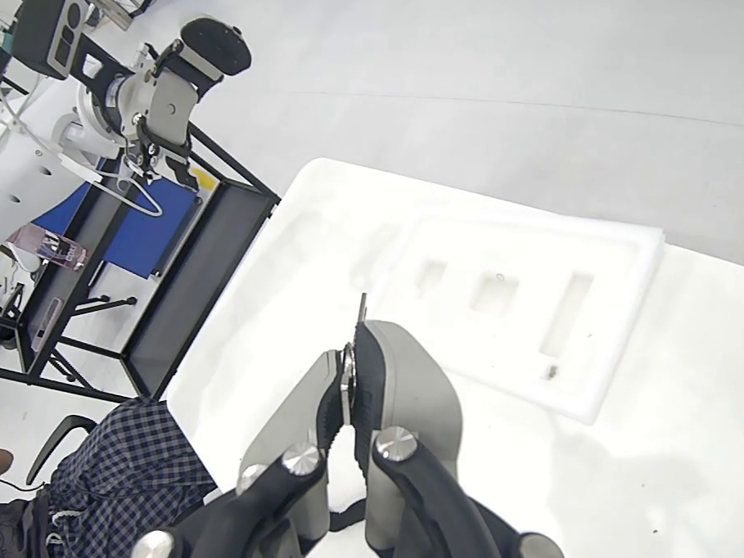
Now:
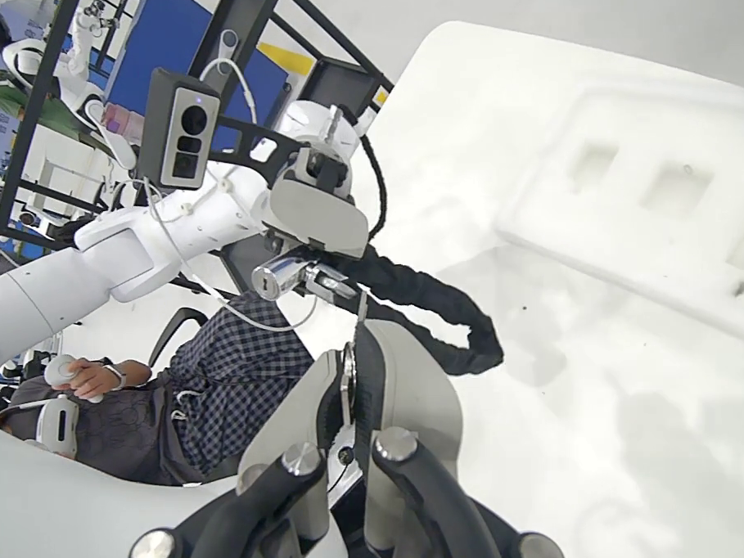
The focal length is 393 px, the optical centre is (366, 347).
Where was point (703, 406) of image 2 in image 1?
[542, 479]
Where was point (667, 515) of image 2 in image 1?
out of view
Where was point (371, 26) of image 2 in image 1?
[276, 151]
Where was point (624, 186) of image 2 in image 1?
[456, 292]
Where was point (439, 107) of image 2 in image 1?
[314, 226]
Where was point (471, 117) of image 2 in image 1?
[340, 235]
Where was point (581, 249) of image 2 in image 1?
[428, 345]
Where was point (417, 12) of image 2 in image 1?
[315, 142]
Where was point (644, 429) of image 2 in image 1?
[498, 506]
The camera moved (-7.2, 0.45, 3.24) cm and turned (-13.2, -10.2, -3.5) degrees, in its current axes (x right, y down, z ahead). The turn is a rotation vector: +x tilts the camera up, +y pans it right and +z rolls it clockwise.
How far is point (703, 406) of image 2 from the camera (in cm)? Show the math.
Match in image 1: (542, 479)
Lens distortion: too large to triangulate
Depth ≈ 35.7 cm
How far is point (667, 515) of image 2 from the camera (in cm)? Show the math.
Match in image 1: out of view, so can't triangulate
Depth ≈ 36.1 cm
